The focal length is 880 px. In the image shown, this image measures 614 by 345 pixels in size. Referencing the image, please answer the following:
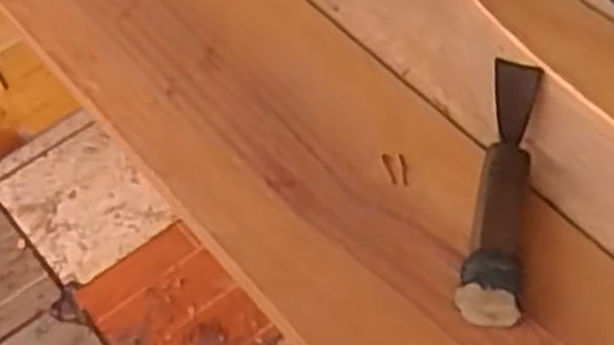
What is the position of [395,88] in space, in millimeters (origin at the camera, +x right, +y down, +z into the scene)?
(65, -61, 641)

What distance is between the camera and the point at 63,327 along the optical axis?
59.72 inches

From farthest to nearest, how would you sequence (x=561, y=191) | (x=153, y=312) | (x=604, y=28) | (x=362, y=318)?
1. (x=153, y=312)
2. (x=604, y=28)
3. (x=561, y=191)
4. (x=362, y=318)

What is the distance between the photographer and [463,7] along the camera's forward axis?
686mm

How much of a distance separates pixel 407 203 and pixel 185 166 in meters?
0.154

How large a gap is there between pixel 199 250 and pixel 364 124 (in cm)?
100.3

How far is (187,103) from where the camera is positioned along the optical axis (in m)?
0.640

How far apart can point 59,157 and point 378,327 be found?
1.283 meters

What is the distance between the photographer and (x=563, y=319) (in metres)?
0.526

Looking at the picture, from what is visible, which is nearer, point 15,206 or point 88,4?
point 88,4

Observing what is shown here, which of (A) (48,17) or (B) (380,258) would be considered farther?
(A) (48,17)

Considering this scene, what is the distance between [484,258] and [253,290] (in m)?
0.146

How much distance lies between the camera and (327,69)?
0.649 metres

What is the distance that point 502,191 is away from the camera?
56.6cm

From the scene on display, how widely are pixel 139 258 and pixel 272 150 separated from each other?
103.6 centimetres

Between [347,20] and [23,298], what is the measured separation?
1.056 meters

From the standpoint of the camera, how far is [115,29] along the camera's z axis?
0.679 meters

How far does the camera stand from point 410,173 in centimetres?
59.9

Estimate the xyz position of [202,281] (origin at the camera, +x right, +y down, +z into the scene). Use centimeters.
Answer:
(-18.4, 19.1, 156.1)

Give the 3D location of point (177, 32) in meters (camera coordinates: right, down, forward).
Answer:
(-0.099, -0.107, 0.674)

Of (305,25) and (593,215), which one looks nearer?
(593,215)

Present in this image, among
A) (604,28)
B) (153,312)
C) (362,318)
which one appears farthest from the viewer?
(153,312)

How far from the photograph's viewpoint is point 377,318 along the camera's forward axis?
0.529m
